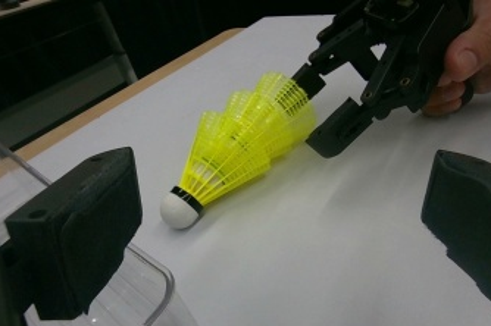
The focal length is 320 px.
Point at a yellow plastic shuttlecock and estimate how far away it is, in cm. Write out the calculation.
Location: (246, 135)
Edge pixels: (179, 181), (304, 93)
Size in the image = sqrt((304 - 179)**2 + (181 - 93)**2) = 153 px
Real size ~ 11.6 cm
Distance = focal length * real size / size in the image = 320 * 11.6 / 153 = 24.3 cm
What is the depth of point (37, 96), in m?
1.466
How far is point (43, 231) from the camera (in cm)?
5.8
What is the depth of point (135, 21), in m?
1.658
